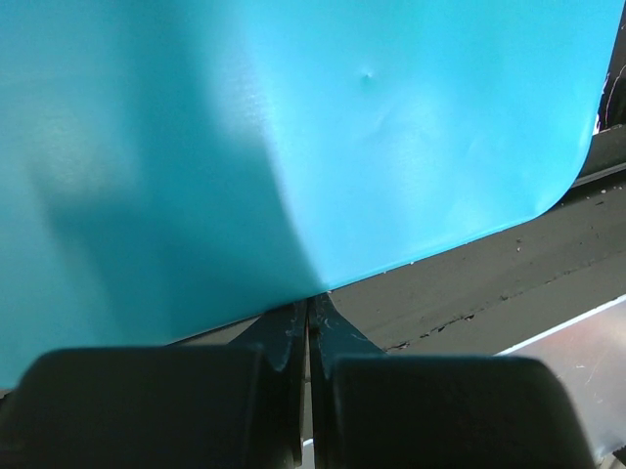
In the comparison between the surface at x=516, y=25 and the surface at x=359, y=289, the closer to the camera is the surface at x=516, y=25.
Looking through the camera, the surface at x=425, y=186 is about 0.102 metres away.
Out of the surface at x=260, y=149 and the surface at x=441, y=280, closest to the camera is the surface at x=260, y=149.
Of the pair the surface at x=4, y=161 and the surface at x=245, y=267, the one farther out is the surface at x=245, y=267.
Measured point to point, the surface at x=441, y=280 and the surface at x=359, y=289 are 0.057 metres apart.
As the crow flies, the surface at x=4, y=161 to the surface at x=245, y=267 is 0.052 metres.
